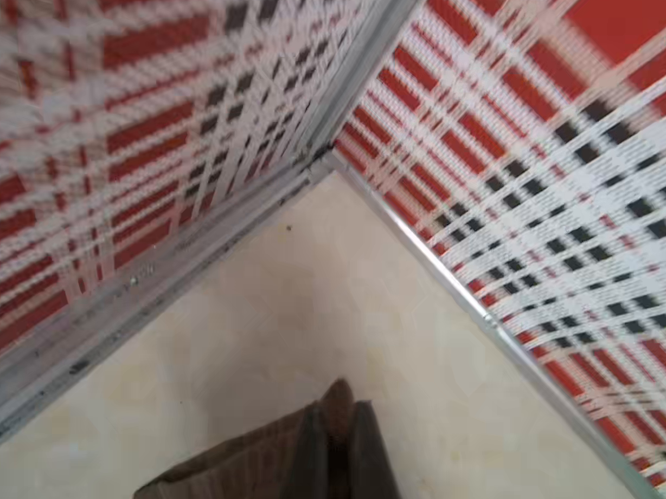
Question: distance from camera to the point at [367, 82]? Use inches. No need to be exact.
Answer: around 18 inches

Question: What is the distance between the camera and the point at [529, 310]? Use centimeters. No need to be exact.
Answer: around 56 centimeters

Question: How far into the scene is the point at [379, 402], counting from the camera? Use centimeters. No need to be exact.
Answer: around 43 centimeters

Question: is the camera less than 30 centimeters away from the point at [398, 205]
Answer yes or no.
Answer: no

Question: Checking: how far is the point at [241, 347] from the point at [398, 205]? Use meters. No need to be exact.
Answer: around 0.32 meters

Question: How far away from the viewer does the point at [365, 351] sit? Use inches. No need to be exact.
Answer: around 17 inches

